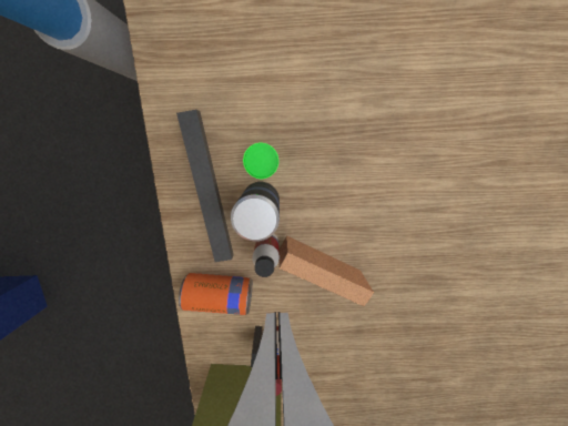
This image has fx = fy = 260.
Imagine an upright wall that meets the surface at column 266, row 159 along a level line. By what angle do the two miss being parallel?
90°
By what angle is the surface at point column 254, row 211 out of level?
0°
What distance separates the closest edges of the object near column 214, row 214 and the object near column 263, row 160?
5cm
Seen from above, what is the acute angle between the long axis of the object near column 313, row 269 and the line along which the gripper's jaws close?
28°
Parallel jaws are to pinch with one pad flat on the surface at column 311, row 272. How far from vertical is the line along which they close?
1°
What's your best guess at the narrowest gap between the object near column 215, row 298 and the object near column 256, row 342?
6cm
